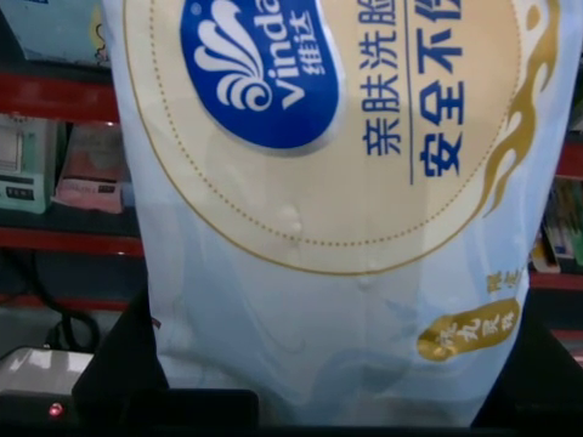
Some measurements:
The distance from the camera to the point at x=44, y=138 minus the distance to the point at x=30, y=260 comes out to -30 cm.
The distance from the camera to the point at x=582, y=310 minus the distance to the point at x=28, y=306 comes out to 17 cm.
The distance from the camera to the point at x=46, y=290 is 100 cm.
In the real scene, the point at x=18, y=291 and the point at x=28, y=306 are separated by 9 cm, point to point.
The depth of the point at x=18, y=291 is 95 cm.
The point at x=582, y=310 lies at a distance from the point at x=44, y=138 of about 145 cm.
